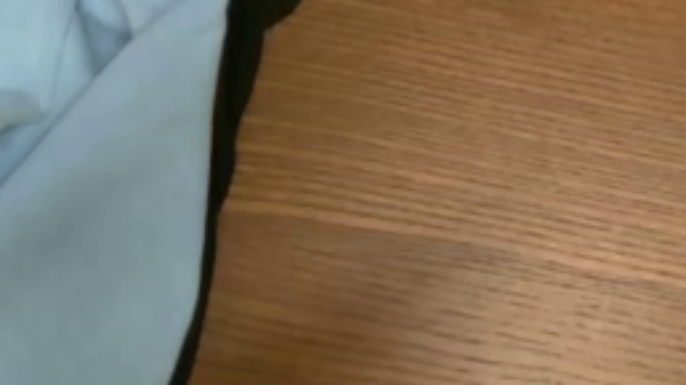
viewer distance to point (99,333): 10.7 inches
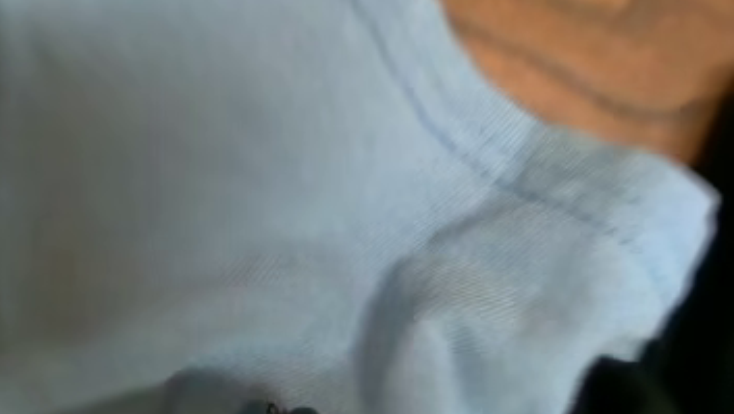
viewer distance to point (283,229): 4.4 inches
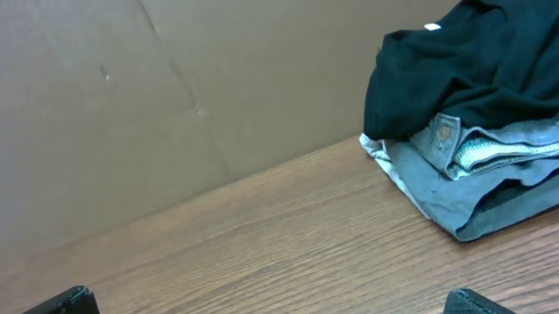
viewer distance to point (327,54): 23.0 inches
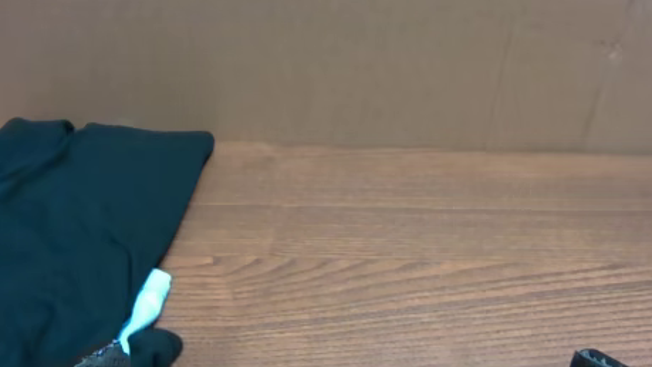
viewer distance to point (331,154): 23.3 inches
